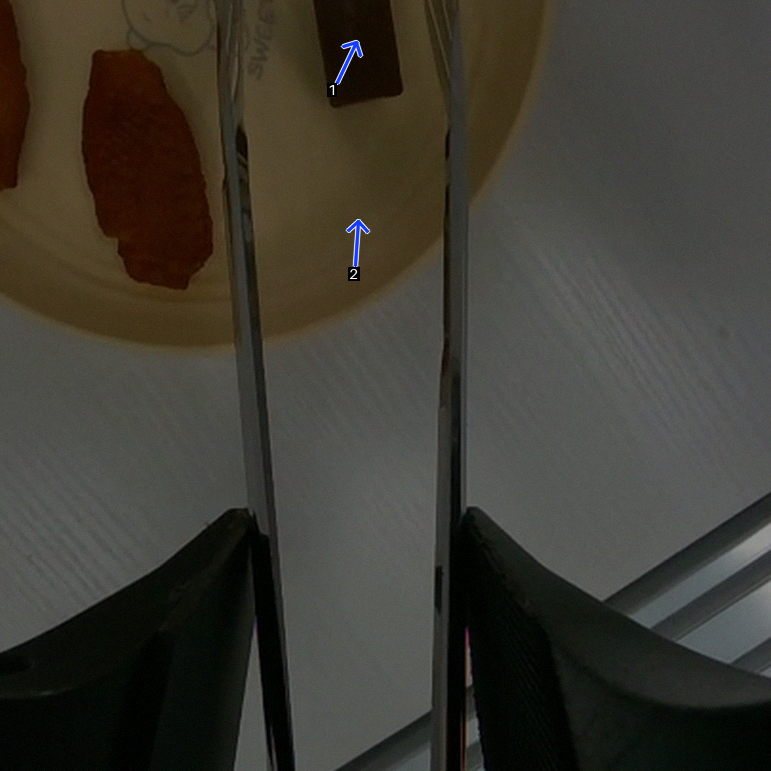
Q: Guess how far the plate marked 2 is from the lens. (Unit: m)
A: 0.224
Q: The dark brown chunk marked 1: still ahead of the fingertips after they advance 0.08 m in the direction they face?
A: Yes
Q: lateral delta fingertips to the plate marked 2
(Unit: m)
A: right by 0.001
